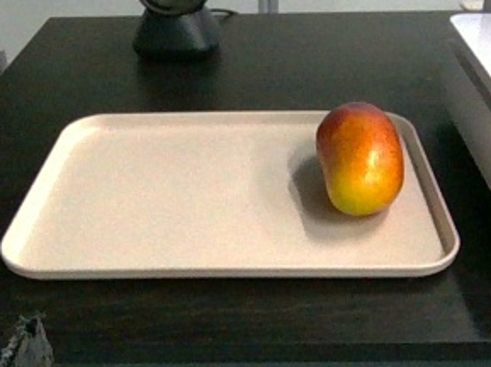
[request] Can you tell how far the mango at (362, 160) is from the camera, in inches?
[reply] 18.2
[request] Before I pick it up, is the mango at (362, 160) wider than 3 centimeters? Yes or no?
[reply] yes
